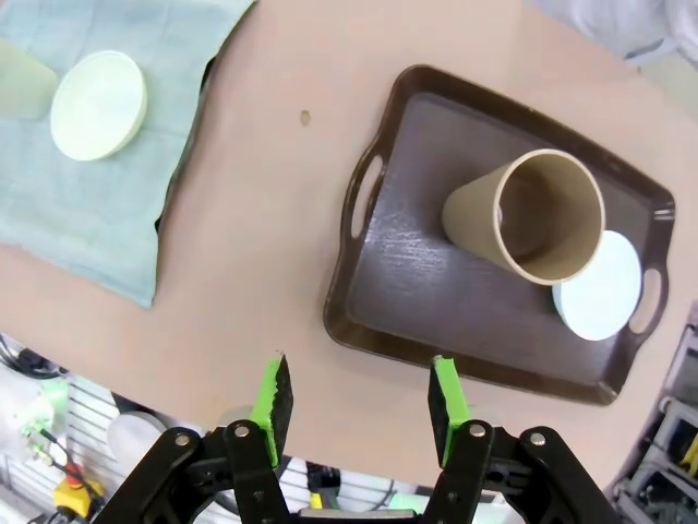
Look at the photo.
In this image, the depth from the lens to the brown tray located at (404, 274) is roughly 40 cm.
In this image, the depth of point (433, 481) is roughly 44 cm.
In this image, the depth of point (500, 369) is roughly 41 cm.
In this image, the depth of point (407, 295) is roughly 40 cm.
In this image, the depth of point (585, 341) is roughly 42 cm.
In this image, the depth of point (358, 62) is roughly 37 cm.
